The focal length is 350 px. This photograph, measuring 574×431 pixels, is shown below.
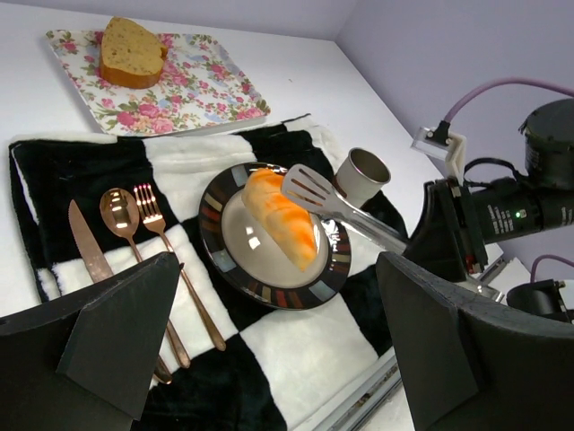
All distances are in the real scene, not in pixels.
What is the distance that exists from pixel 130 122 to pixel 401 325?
0.486 meters

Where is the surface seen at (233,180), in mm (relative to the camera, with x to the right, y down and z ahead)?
(-77, -54, 483)

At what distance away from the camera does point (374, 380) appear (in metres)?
0.445

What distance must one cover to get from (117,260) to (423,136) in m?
0.341

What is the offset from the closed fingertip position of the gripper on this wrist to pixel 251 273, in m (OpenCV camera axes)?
(-0.041, 0.048, 0.279)

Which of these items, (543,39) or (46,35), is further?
(543,39)

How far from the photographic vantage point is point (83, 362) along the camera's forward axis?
0.080 meters

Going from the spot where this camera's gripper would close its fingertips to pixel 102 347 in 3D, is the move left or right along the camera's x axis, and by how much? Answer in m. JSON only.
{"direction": "left", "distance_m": 0.042}

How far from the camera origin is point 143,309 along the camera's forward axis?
0.367 feet

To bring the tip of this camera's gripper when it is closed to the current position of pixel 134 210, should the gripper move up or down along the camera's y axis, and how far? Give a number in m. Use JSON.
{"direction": "up", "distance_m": 0.027}

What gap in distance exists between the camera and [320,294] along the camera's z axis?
1.473 feet

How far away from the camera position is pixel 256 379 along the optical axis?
0.367 m

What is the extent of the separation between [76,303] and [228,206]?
379 mm

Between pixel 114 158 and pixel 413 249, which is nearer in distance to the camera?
pixel 413 249

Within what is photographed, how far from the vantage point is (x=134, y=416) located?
4.19 inches

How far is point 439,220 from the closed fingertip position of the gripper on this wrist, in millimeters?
247

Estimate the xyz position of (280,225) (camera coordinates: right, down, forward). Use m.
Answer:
(-0.010, 0.006, 0.379)

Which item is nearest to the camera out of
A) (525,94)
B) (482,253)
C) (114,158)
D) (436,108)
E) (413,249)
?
(482,253)

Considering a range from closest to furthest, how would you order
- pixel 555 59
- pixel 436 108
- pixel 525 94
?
pixel 555 59, pixel 525 94, pixel 436 108

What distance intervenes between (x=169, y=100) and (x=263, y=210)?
0.286 metres

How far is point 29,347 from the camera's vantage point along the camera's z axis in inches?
2.51

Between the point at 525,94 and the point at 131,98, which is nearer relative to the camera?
the point at 131,98

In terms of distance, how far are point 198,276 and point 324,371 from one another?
0.185 metres

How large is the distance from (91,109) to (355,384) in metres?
0.487

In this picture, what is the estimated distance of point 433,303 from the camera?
0.298 ft

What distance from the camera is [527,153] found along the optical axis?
0.313 meters

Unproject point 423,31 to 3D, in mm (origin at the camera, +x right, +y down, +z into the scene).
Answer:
(314, -441, 814)
